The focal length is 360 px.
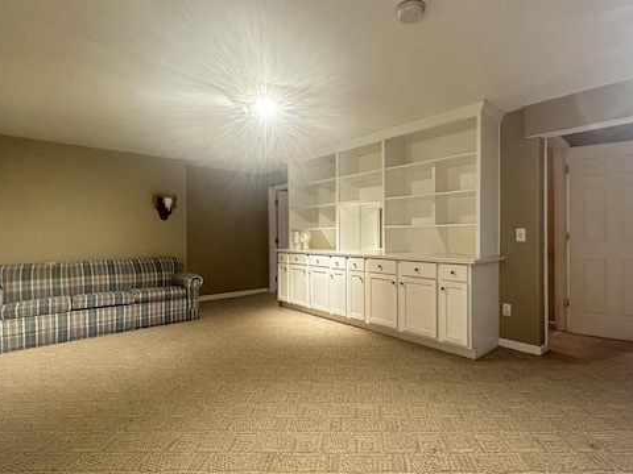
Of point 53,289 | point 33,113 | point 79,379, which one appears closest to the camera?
point 79,379

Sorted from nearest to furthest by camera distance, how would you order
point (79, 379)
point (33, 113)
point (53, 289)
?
point (79, 379)
point (33, 113)
point (53, 289)

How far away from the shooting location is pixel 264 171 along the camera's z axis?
6801mm

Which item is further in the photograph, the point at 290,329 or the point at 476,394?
the point at 290,329

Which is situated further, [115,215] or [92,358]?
[115,215]

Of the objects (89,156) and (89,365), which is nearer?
(89,365)

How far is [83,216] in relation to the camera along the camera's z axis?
5.07 m

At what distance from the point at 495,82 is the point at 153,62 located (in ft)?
8.31

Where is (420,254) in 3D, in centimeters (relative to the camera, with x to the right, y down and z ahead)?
(117, 20, 395)

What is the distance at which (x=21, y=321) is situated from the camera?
12.9ft

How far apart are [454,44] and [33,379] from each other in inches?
157

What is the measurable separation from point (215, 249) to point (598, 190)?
5.66 metres

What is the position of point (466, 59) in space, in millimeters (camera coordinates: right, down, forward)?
(1046, -1231, 2420)

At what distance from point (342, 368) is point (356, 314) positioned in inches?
51.9

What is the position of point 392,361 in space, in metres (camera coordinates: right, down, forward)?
(0.69, 1.11, 3.17)

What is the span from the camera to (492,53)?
2.31 m

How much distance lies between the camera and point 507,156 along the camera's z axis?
3.42m

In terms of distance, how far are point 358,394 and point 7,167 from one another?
4812mm

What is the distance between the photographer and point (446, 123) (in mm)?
3508

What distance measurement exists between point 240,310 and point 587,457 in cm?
457

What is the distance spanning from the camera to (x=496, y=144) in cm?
346

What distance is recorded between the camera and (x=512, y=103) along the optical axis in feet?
10.4

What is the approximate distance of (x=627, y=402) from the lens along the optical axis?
2.23m
